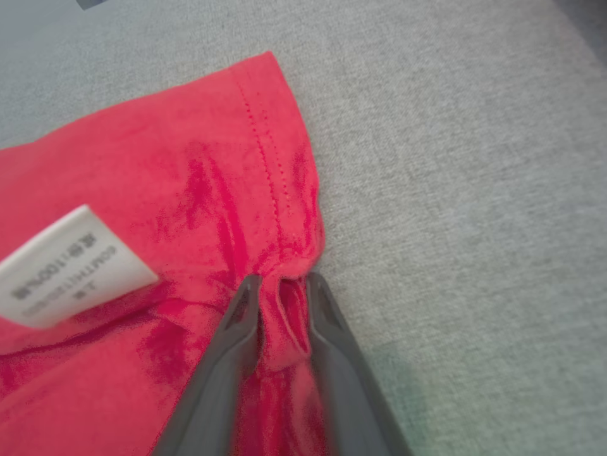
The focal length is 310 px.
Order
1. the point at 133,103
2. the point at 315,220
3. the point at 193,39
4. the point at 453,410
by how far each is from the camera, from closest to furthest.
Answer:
the point at 453,410, the point at 315,220, the point at 133,103, the point at 193,39

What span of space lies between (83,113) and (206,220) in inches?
3.88

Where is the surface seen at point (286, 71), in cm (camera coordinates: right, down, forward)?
(-0.7, -6.4, 13.4)

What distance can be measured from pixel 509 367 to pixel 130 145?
5.60 inches

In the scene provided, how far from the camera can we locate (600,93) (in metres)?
0.111

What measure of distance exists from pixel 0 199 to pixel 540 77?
0.680 feet

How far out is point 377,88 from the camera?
0.404ft

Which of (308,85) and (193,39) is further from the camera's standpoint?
(193,39)

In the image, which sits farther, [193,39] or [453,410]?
[193,39]

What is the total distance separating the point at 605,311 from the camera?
0.084m

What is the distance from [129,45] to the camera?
0.165 m

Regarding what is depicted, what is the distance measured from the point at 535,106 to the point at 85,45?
0.223 meters

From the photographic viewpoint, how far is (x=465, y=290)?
90 mm

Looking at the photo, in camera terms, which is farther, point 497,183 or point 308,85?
point 308,85

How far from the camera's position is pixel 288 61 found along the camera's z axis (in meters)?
0.137

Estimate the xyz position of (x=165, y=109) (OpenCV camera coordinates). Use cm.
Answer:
(-5.4, -4.6, 12.2)

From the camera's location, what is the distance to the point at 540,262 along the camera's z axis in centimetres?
9.1

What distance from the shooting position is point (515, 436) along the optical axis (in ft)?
0.246

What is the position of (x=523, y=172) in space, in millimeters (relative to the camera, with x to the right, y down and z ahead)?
(67, -17, 102)

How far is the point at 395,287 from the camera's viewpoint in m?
0.092

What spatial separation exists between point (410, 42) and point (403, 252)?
0.291ft

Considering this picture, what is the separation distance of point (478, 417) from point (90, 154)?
0.505 ft

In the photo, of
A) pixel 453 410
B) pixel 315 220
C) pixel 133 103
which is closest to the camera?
pixel 453 410
